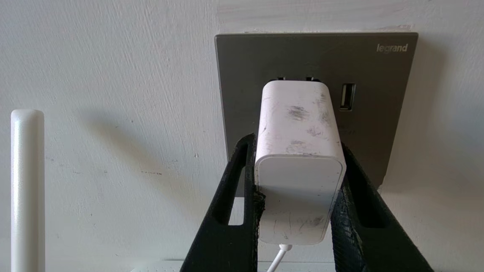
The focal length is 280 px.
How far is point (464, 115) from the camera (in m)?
0.13
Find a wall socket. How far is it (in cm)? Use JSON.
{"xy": [357, 61], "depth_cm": 11.7}
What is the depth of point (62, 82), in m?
0.14
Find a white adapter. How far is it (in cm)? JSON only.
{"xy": [299, 153], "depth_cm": 8.6}
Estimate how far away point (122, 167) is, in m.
0.16
